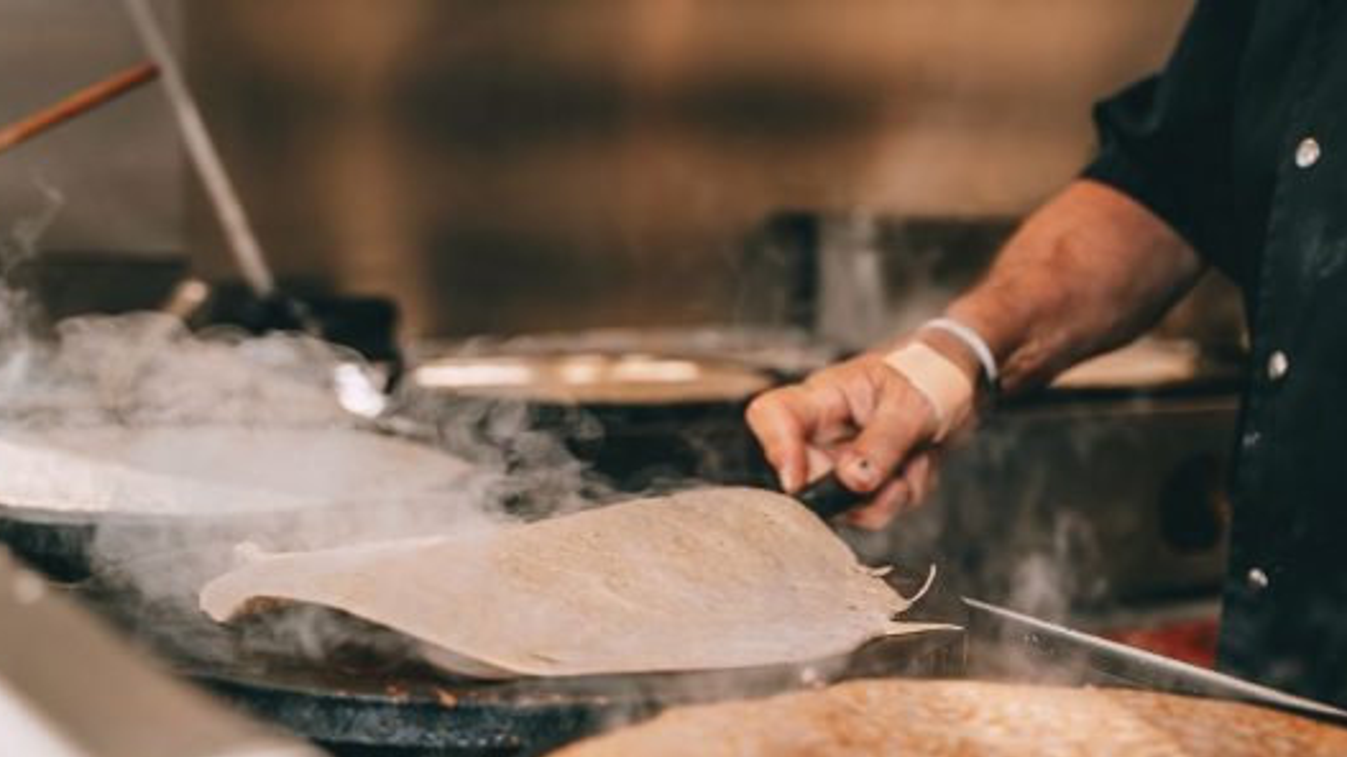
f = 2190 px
closer one? pixel (939, 377) / the crepe griddle at (428, 696)
Reply in plain English.
Answer:
Looks like the crepe griddle at (428, 696).
What's the distance between the thin crepe on griddle at (601, 586) and pixel (1046, 331)? I need it in mm. Reply in plain English.
Answer:
My estimate is 518 mm.
Depth reading at pixel (1271, 42)? I need it in mm. Reply in plain English.
Answer:
It's about 1369 mm away.
